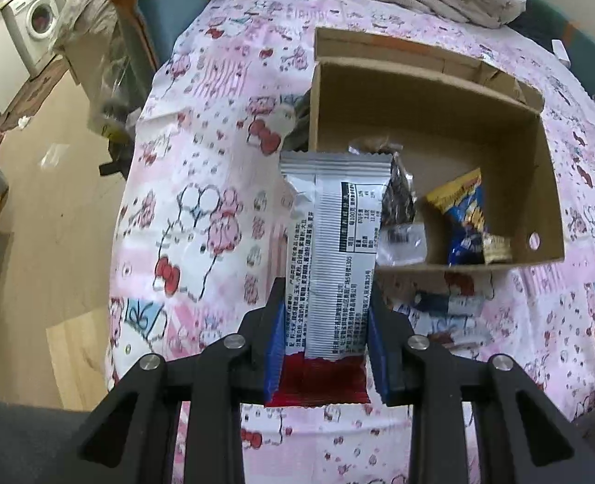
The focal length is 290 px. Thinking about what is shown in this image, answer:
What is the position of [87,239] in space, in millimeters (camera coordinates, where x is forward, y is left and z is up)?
(849, 785, -13)

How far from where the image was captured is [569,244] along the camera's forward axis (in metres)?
0.296

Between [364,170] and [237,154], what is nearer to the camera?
[364,170]

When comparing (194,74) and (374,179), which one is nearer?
(374,179)

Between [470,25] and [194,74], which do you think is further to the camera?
[470,25]

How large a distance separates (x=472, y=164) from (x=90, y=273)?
3.623 feet

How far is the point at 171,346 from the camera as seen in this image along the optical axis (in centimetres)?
25.2

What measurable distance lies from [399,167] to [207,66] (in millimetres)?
381

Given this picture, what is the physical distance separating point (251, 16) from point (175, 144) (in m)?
0.425

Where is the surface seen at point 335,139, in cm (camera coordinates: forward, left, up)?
(32.1, -4.4, 12.2)

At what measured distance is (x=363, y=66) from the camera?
0.226 meters

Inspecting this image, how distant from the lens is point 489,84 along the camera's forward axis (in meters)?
0.327

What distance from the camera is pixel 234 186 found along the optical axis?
0.333m

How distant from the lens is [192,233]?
30.5 cm

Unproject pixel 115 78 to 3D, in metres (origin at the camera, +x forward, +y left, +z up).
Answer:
(0.474, 0.429, 0.353)

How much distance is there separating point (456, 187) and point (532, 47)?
1.074 meters

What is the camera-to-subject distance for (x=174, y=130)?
37.0 cm

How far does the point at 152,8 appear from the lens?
0.986 feet

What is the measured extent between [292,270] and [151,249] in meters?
0.260

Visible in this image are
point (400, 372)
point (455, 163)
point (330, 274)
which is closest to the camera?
point (400, 372)

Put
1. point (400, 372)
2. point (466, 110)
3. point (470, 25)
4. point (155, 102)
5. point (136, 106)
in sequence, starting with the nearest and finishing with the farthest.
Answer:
point (400, 372) → point (466, 110) → point (155, 102) → point (136, 106) → point (470, 25)

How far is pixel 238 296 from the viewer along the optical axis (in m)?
0.279

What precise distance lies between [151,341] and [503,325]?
0.395m
